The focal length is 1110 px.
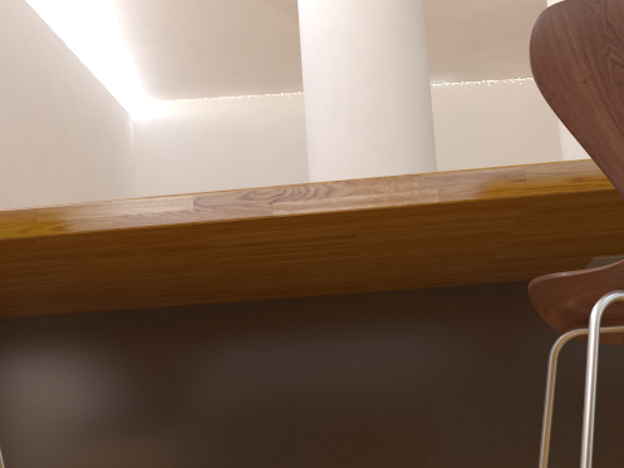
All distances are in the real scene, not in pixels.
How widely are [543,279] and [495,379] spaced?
0.99m

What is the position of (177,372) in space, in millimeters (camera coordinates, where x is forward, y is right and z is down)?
(2353, -287, 295)

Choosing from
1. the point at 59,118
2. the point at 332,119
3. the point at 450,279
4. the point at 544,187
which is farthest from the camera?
the point at 59,118

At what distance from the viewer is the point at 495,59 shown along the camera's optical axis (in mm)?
7893

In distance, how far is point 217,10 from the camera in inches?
271

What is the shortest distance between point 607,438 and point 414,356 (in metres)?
0.41

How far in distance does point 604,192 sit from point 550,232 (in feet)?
0.83

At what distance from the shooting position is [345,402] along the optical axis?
2318mm

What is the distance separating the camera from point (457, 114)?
27.0ft

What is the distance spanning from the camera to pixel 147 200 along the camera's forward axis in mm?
1682

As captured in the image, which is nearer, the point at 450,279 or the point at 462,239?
the point at 462,239

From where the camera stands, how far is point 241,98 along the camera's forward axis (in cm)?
836

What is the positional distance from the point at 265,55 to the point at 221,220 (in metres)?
6.06

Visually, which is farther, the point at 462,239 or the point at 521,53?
the point at 521,53

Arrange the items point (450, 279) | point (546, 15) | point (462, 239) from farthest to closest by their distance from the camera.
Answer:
1. point (450, 279)
2. point (462, 239)
3. point (546, 15)

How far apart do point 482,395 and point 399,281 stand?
296mm

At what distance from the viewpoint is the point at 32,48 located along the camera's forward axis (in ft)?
19.1

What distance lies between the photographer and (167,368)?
2356 mm

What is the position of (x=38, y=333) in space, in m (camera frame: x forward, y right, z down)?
(2.39, -0.60, 0.22)

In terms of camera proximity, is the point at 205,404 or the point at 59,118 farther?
the point at 59,118

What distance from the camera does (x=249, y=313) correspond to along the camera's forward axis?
2371 mm

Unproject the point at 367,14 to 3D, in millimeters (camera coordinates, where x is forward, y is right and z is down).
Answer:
(3714, 175, -708)

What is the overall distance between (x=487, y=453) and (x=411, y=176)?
840 millimetres
